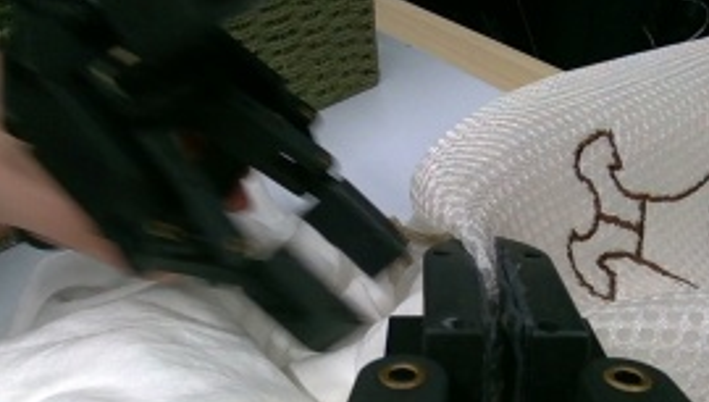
> Tell me the distance from the viewpoint to pixel (108, 98). Roughly is fine.
Around 17cm
> Tell me the distance from the viewpoint to pixel (508, 27). Roughly is fine.
Around 149cm
> Tell me the distance from the viewpoint to pixel (1, 261). Roughly is fine.
Around 37cm
> Tell me the distance from the viewpoint to pixel (589, 371). Roughly is fine.
Around 7cm
